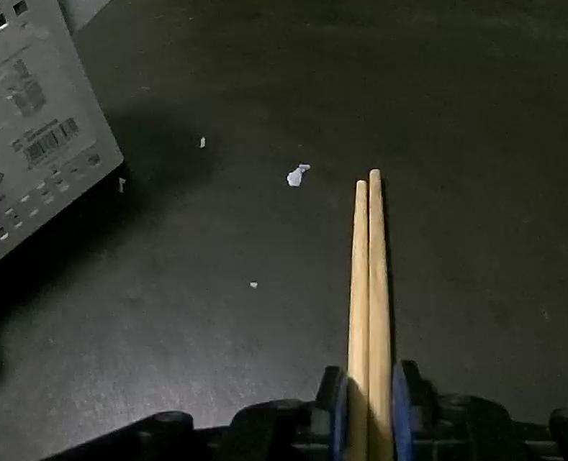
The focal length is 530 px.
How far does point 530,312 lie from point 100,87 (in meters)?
0.291

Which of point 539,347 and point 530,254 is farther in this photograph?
point 530,254

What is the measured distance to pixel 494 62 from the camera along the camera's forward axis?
0.272 m

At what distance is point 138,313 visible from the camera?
211 millimetres

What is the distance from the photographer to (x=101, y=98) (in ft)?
1.057

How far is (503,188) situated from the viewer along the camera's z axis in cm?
21.6

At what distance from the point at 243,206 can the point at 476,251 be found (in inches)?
4.03

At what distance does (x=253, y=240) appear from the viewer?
0.733 feet

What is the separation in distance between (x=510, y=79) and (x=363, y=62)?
0.084 meters

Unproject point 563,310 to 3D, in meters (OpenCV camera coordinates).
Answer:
(0.102, 0.029, 0.175)

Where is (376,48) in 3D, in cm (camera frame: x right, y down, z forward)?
(5.2, -10.8, 29.9)

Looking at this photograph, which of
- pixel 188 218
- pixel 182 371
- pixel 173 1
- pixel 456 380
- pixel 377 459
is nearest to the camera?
pixel 377 459

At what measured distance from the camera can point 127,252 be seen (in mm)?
233

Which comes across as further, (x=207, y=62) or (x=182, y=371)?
(x=207, y=62)

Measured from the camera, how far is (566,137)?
0.748 ft

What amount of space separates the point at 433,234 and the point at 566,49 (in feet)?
0.544

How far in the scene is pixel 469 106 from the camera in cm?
25.2

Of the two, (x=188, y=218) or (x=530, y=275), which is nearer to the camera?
(x=530, y=275)

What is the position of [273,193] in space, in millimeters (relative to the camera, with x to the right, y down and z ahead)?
(-5, -16, 238)

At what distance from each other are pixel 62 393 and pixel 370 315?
0.125 meters

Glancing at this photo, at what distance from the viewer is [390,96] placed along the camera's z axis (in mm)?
267

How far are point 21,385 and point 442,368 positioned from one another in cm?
17.0

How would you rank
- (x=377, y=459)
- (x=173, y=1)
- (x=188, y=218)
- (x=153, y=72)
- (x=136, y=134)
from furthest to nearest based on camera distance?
(x=173, y=1)
(x=153, y=72)
(x=136, y=134)
(x=188, y=218)
(x=377, y=459)
